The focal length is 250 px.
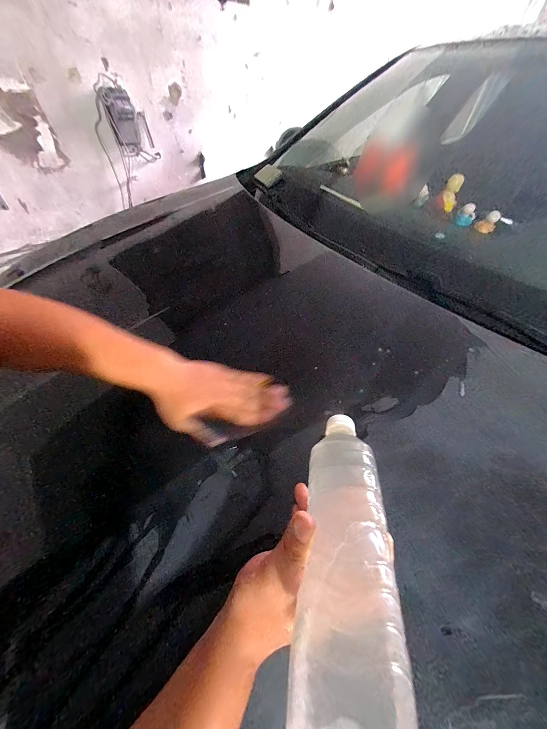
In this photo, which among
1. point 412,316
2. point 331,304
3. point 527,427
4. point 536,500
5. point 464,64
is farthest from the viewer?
point 464,64

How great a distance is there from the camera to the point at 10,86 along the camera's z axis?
1.058m

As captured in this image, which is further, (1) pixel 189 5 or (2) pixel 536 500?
(1) pixel 189 5

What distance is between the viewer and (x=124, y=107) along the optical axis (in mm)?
1312

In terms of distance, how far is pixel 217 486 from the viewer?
30.0 centimetres

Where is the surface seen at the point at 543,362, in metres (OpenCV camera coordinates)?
(0.419, -0.003, 0.383)

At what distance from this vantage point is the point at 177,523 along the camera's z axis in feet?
0.932

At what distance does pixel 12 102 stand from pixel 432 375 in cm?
194.9

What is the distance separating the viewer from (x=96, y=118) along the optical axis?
1279 millimetres

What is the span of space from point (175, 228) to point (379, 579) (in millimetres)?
801

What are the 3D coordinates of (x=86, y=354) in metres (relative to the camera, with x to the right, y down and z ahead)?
(-0.218, -0.012, 0.288)

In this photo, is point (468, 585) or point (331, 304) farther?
point (331, 304)

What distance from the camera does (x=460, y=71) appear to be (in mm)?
1191

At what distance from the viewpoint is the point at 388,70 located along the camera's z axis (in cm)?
98.8

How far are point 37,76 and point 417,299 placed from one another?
1868 millimetres

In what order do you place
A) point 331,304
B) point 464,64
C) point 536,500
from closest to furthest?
point 536,500, point 331,304, point 464,64

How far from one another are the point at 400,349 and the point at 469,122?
2021 mm

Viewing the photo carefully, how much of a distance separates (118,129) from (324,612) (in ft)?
6.913

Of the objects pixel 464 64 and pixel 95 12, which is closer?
pixel 95 12

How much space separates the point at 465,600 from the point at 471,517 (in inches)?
2.88

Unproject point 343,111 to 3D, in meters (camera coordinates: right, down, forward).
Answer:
(0.292, -1.064, 1.037)

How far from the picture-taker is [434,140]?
1.531 m

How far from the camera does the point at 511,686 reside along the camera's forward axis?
20.1cm
